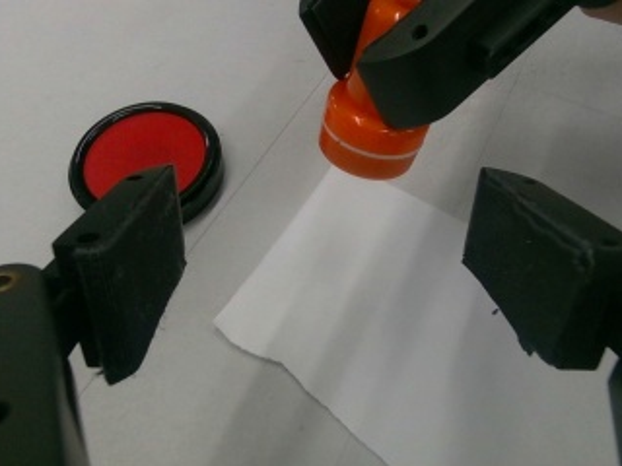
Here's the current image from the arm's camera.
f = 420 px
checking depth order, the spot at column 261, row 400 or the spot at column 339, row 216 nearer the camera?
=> The spot at column 261, row 400.
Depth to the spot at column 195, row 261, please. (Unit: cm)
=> Around 17.9 centimeters.
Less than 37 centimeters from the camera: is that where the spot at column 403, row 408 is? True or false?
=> True.
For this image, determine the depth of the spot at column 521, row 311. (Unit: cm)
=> Around 8.3 centimeters.
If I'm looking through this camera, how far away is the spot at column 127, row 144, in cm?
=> Around 19.3 centimeters.
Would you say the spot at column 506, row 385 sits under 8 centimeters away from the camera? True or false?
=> False.
